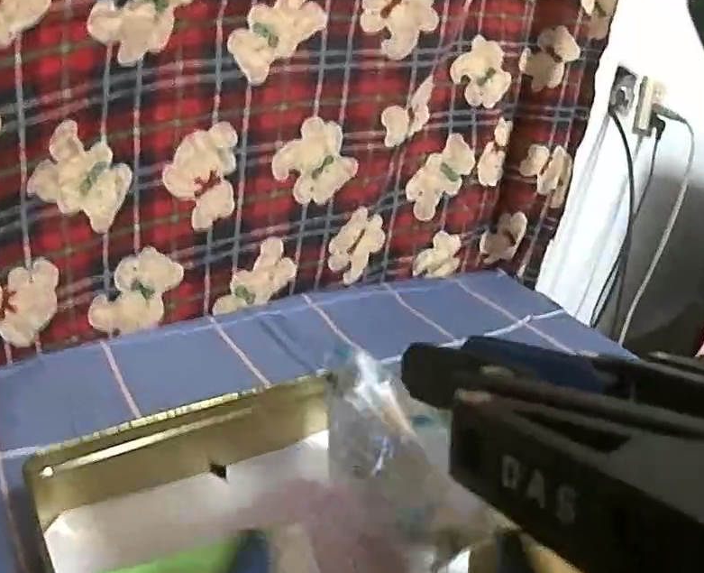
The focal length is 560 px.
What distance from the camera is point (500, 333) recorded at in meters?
0.49

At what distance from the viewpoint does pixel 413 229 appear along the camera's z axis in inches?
21.43

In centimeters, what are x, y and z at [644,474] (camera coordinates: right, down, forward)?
(4.2, 2.6, 6.8)

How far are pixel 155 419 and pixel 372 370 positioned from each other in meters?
0.10

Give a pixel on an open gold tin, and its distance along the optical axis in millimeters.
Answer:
[162, 432], 239 millimeters

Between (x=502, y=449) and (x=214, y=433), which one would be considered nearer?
(x=502, y=449)

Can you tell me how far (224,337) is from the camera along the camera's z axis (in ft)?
1.34

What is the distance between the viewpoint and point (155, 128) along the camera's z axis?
353mm

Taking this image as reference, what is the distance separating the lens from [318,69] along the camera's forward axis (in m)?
0.41

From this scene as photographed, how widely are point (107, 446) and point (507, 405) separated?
0.19m

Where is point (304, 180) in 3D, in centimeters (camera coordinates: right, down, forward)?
(-3.9, -8.8, 44.7)

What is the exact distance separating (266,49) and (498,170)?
31.1 centimetres

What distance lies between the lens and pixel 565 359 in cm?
16.0

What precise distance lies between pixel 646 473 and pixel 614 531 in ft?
0.03

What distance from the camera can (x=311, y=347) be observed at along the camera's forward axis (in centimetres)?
41.2

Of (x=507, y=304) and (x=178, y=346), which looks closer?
(x=178, y=346)

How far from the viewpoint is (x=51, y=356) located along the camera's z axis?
34.5cm

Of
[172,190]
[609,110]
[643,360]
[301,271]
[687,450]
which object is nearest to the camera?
[687,450]
